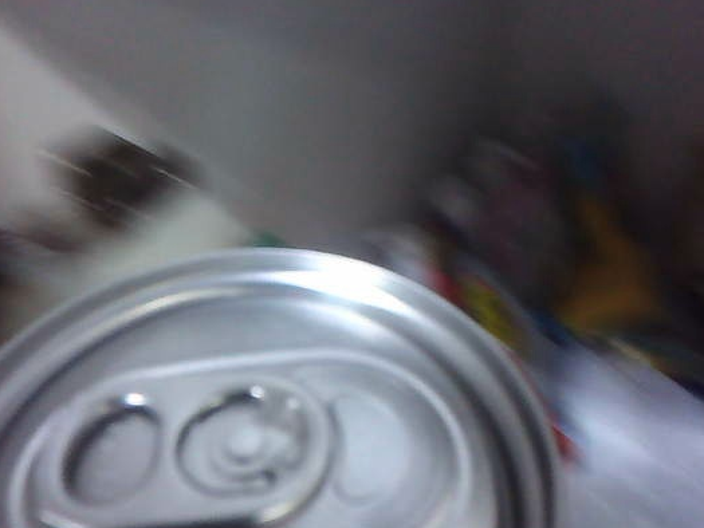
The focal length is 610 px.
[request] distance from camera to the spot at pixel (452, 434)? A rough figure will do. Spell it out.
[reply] nineteen centimetres
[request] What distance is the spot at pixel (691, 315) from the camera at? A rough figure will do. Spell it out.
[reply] fifty-three centimetres
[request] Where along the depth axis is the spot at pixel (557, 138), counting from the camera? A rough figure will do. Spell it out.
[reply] fifty-seven centimetres
